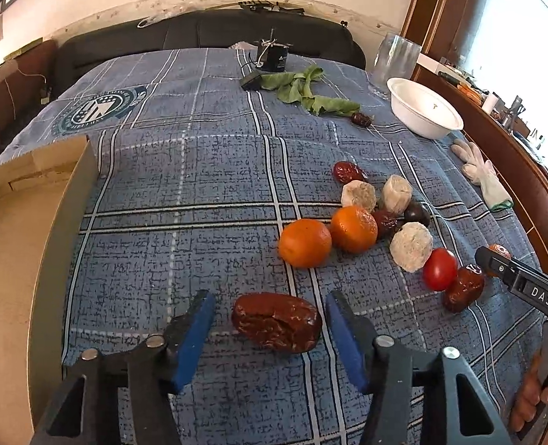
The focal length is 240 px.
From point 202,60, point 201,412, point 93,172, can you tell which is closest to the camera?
point 201,412

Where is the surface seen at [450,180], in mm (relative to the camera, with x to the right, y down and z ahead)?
(243, -61, 255)

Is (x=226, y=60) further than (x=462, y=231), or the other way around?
(x=226, y=60)

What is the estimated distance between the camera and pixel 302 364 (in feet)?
0.351

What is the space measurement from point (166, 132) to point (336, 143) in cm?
17.1

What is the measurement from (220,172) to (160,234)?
0.233 ft

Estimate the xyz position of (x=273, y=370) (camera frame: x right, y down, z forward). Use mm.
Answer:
(0, 75, 104)

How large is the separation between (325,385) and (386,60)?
1.748 ft

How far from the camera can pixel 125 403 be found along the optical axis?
0.076m

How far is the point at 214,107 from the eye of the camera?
0.257m

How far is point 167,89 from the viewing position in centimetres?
28.3

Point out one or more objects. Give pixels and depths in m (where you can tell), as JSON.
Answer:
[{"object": "dark red wrinkled date", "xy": [276, 322], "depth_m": 0.100}, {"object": "cardboard box", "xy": [6, 243]}, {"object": "red tomato", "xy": [440, 269], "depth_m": 0.135}]

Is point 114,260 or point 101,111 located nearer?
point 114,260

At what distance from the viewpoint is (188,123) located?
22.8 centimetres

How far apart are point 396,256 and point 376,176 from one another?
0.293ft

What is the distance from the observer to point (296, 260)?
0.133 metres

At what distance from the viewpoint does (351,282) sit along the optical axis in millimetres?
144

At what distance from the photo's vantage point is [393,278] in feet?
0.492
